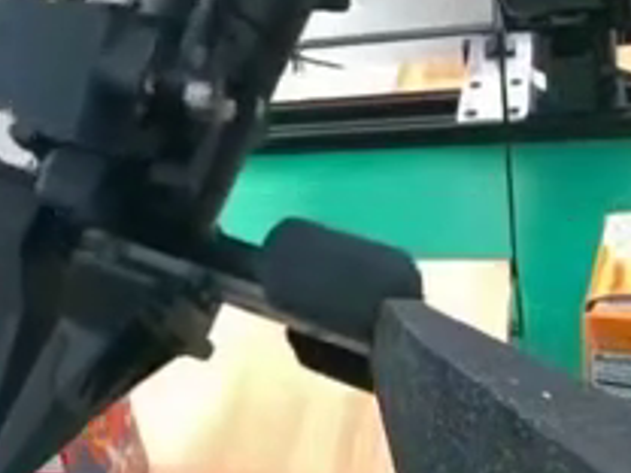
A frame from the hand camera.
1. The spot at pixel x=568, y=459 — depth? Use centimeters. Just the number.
7.8
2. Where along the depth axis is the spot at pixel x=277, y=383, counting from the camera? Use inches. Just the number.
19.8
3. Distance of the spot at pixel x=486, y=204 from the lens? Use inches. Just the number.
28.1
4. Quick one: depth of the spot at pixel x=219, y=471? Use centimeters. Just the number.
45.4
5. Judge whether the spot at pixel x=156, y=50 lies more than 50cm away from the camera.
No.
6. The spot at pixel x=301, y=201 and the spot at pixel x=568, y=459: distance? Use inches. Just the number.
26.6
